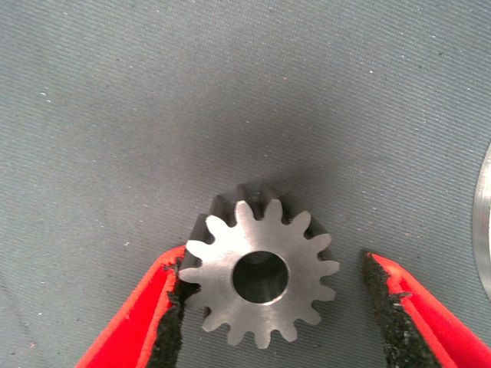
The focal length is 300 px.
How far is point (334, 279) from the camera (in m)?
0.104
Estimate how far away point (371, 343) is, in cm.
11.0
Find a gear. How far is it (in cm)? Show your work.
Location: (275, 287)
Edge pixels: (192, 232), (311, 303)
Apparent size = √((311 - 192)² + (303 - 232)²) = 139 px
Actual size ≈ 3.6 cm
Depth = focal length · actual size / apparent size = 300 · 3.6 / 139 = 7.8 cm
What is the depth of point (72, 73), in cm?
8.6
